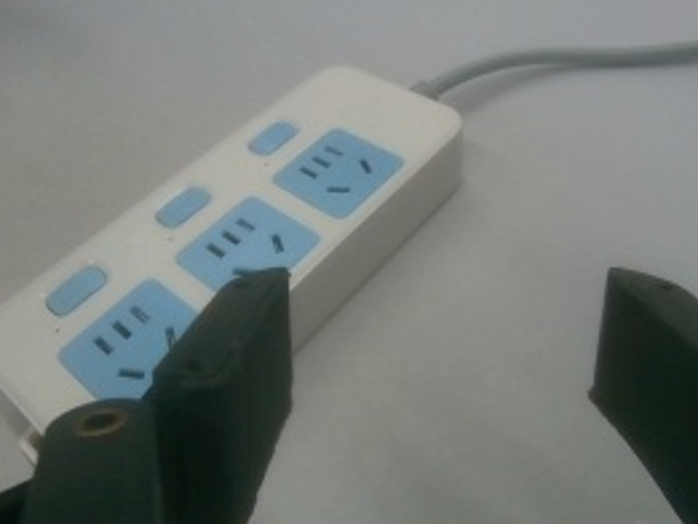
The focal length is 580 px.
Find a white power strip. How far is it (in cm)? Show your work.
Position in the image: (311, 193)
Opposite edges: (26, 416), (443, 107)
Span in pixels = √((443 − 26)² + (416 − 107)²) = 519 px
True span ≈ 16.5 cm
Depth = focal length × true span / span in pixels = 580 × 16.5 / 519 = 18.4 cm
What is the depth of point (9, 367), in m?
0.161
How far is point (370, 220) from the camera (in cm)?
18.9
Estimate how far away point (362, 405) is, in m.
0.179
